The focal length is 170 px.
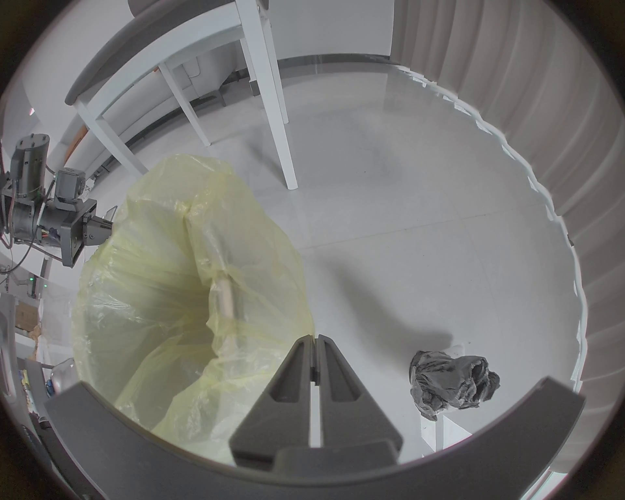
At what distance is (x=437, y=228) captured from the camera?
0.27 m

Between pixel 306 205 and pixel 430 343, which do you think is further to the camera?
pixel 306 205

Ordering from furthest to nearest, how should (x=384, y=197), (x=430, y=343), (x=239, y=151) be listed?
(x=239, y=151) > (x=384, y=197) > (x=430, y=343)

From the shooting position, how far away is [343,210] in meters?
0.30

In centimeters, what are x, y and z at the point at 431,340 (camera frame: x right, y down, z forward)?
(18.8, 13.9, 21.0)

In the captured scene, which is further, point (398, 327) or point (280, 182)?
point (280, 182)

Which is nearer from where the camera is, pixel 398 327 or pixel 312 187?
pixel 398 327

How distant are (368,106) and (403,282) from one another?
1.836 ft

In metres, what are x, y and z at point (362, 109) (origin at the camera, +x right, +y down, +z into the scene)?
(0.163, -0.454, 0.429)

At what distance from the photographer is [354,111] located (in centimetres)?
42.8

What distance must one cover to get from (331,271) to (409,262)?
0.13 m

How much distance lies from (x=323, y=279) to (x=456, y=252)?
0.25 metres

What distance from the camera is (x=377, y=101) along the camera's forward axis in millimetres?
448

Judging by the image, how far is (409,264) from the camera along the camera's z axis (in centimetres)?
25.4

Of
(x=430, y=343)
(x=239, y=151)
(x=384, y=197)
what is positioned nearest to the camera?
(x=430, y=343)

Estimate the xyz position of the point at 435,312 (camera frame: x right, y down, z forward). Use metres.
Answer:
(0.197, 0.098, 0.222)

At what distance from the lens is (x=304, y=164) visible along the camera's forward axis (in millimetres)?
362

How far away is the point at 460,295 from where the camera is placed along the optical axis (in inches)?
8.73

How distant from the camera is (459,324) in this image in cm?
20.7

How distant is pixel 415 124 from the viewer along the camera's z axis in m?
0.38

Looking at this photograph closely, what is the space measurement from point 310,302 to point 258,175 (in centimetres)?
31.3

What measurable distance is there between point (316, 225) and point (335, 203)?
0.06 meters

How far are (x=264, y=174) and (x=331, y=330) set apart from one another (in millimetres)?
356
